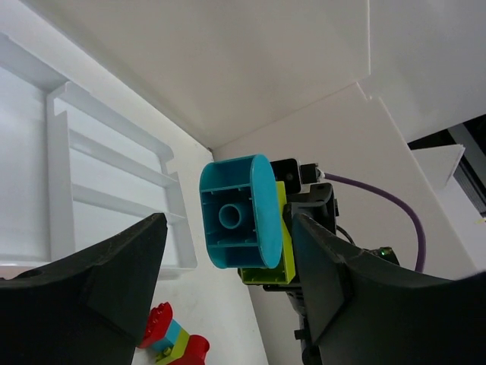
1. How much reach is still needed along the approach axis to get level with the white tray at x=85, y=174? Round it.
8 inches
2. teleop check: sideways distance from claw to the white tray at x=85, y=174? Round it.
Left by 9 inches
